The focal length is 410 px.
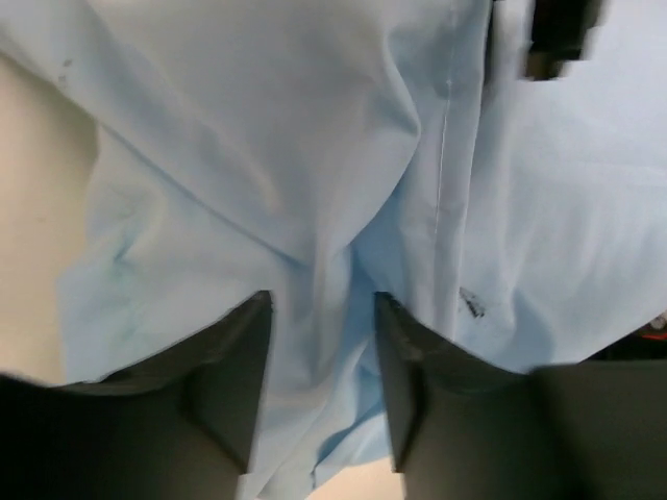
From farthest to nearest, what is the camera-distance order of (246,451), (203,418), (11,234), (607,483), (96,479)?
(11,234), (246,451), (203,418), (96,479), (607,483)

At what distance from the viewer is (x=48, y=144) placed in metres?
0.289

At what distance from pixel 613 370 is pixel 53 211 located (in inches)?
13.41

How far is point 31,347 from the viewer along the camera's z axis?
277 millimetres

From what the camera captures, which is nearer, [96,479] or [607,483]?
[607,483]

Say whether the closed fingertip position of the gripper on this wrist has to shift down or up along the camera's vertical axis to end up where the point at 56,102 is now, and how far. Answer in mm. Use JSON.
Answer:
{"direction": "up", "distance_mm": 127}

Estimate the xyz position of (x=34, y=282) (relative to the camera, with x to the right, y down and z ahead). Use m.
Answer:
(-0.209, 0.019, 0.280)

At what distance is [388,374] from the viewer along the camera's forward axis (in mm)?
115

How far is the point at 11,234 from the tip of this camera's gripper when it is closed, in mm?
254

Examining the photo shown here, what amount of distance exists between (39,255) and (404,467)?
29.8 cm

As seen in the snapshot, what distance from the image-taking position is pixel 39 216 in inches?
11.16

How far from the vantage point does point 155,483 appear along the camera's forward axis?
6.4 cm

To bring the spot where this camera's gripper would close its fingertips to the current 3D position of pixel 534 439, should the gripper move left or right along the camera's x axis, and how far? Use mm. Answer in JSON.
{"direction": "right", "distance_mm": 24}

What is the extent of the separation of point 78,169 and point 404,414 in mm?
305

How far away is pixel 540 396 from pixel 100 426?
48 millimetres

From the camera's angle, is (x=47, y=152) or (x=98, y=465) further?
(x=47, y=152)

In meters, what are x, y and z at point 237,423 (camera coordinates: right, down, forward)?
(-0.025, 0.042, 0.103)

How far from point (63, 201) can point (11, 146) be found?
1.91 inches

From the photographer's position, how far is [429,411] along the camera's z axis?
0.064m

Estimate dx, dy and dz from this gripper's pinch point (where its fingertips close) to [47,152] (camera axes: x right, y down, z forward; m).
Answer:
(-0.201, -0.090, 0.139)

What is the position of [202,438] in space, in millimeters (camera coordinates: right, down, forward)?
(-26, 35, 78)

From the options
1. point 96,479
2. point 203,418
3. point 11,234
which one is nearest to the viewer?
point 96,479

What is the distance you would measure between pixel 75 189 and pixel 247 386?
0.257 m

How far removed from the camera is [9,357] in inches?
10.70

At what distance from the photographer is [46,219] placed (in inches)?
11.22

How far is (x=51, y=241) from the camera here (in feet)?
0.935

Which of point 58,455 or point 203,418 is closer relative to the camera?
point 58,455
